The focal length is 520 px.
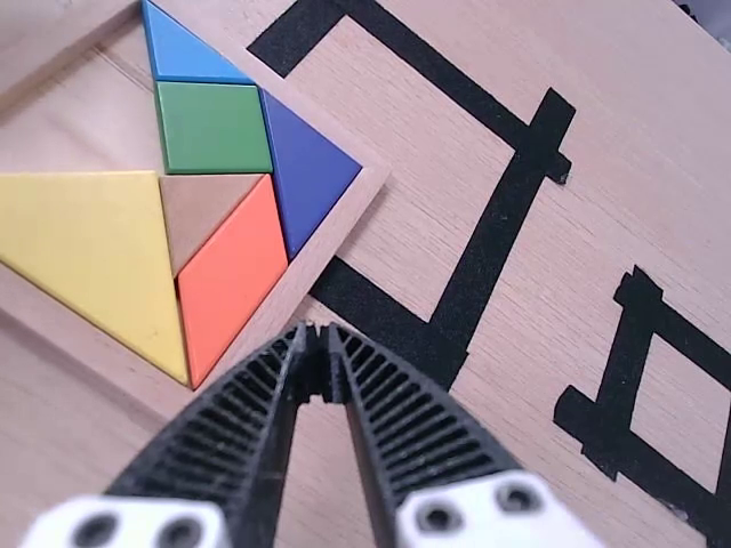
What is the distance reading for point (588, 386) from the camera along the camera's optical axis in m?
0.215

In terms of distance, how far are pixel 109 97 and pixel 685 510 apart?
0.272 metres

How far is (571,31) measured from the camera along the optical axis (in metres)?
0.295

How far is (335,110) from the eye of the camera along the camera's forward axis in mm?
214

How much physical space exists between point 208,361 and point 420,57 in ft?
0.561

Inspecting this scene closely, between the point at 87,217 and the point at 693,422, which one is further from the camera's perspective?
the point at 693,422

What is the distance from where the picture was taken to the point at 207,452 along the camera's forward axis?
0.089 m

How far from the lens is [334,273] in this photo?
18.9 centimetres

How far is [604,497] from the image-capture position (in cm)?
20.0

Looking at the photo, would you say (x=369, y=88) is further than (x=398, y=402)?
Yes

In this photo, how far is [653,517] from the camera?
20.5 cm

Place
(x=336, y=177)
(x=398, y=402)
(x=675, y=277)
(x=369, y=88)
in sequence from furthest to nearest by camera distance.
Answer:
(x=675, y=277), (x=369, y=88), (x=336, y=177), (x=398, y=402)

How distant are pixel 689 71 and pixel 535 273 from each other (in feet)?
0.692

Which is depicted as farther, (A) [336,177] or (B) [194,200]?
(A) [336,177]

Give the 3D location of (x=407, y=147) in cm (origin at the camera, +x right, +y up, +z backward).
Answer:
(2.1, 5.1, -22.2)

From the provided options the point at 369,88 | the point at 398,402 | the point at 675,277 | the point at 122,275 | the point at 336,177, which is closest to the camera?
the point at 398,402

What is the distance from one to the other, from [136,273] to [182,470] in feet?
0.282

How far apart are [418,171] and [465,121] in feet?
0.136

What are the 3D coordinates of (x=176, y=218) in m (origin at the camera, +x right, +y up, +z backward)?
(-0.058, 0.016, -0.166)

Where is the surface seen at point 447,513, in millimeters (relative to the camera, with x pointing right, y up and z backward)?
(13, -36, -75)

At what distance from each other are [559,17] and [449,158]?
0.447 feet

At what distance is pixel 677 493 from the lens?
21.3cm

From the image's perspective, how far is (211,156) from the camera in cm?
17.7
